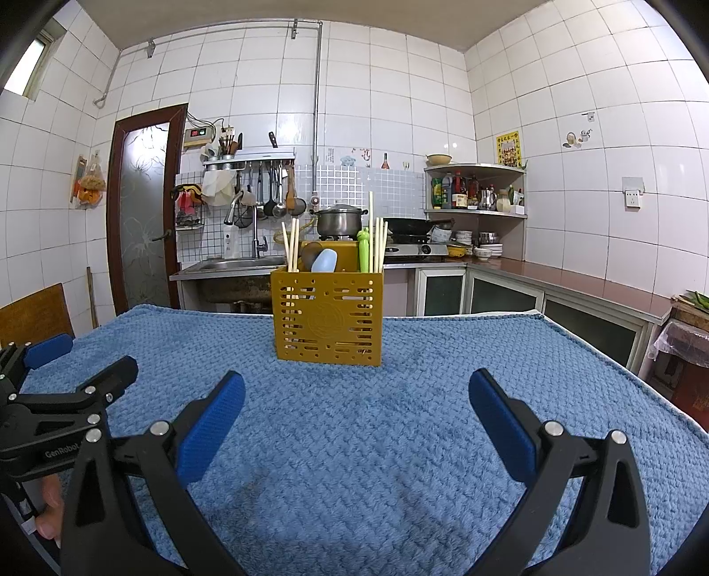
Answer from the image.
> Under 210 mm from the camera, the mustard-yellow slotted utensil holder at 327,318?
No
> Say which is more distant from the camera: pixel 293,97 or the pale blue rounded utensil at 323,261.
Pixel 293,97
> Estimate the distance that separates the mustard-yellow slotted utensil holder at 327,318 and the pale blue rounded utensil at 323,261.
About 92 mm
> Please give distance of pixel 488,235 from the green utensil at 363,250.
About 1674 mm
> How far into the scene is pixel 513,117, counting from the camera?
About 1439 mm
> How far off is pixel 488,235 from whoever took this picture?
About 1749 mm
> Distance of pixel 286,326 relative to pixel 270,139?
About 1589 mm
